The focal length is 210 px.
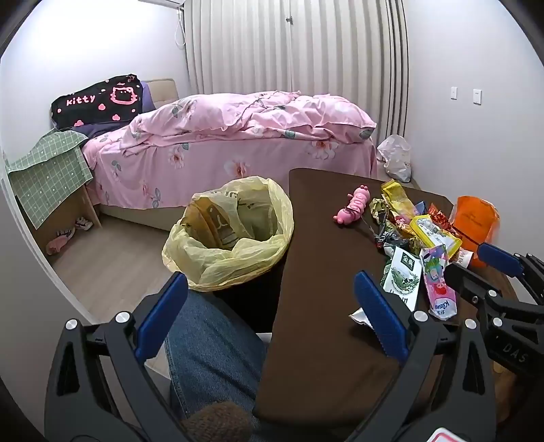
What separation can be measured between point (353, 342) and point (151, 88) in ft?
8.417

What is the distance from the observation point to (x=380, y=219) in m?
0.356

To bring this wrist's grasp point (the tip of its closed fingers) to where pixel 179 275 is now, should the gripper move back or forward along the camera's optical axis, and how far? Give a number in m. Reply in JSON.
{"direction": "back", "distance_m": 0.029}

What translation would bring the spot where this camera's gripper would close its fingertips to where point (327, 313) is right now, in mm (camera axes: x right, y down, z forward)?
(69, 81, 92)

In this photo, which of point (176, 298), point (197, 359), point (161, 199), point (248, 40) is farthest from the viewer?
point (248, 40)

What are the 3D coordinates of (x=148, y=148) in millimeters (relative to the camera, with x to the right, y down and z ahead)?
(-575, -325, 835)

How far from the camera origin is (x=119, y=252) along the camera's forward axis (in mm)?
1050

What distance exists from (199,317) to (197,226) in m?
0.201

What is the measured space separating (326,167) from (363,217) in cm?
32.1

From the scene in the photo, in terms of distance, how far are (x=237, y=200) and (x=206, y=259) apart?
0.188 meters

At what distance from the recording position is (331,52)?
5.573ft

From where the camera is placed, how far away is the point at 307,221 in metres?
0.376

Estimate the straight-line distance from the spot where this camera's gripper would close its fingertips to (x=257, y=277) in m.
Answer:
0.201

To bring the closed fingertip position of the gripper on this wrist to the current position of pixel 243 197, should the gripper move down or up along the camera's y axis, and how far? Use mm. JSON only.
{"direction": "up", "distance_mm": 79}

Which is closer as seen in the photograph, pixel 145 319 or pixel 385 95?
pixel 145 319

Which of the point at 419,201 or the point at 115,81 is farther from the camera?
the point at 115,81

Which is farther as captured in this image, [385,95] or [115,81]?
[385,95]

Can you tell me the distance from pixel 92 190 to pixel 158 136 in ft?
3.021

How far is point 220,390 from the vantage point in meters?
0.175

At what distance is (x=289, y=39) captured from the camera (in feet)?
5.665

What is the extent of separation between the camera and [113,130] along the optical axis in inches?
51.64

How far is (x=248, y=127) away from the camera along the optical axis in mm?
691

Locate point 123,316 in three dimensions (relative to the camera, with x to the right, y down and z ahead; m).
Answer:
(-0.060, 0.041, 0.063)

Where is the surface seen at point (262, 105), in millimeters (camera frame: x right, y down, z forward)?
(-34, -502, 848)

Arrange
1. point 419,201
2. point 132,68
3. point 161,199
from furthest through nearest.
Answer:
point 132,68 → point 161,199 → point 419,201

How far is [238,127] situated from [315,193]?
39.3 centimetres

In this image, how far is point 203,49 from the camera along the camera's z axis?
197.9 centimetres
